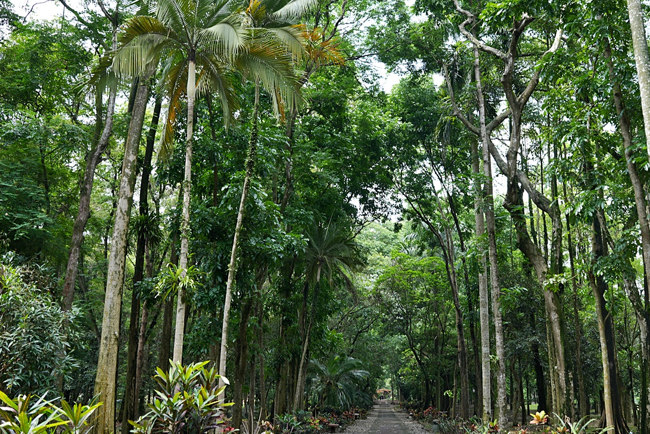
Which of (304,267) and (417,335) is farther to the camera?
(417,335)

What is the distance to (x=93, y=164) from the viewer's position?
13.8m

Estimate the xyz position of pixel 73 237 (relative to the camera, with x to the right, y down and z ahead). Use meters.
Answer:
(-6.12, 0.50, 13.40)

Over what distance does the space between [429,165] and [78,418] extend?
15.4m

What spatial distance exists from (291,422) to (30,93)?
11.6 m

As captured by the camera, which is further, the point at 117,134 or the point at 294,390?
the point at 294,390

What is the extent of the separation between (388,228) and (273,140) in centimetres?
2066

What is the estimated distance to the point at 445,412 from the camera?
90.9ft

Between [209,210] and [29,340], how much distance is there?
3.72 metres

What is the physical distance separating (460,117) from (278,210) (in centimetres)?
575

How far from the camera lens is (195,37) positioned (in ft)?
31.4

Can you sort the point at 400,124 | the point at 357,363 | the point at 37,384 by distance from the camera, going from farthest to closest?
the point at 357,363 → the point at 400,124 → the point at 37,384

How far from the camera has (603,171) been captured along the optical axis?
873 centimetres

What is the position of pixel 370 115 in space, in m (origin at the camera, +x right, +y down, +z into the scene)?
(1.55, -3.38, 17.10)

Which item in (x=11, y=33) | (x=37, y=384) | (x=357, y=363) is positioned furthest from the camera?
(x=357, y=363)

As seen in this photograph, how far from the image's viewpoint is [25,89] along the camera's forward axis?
1493 cm

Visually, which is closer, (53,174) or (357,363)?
(53,174)

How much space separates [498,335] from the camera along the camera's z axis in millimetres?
12100

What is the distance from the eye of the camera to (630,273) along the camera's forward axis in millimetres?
9829

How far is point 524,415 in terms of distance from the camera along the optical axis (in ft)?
74.7

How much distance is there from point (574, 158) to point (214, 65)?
6.85m

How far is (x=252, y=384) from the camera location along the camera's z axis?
44.9 ft

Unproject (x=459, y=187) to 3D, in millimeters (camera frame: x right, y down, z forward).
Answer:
(4010, -879, 15104)
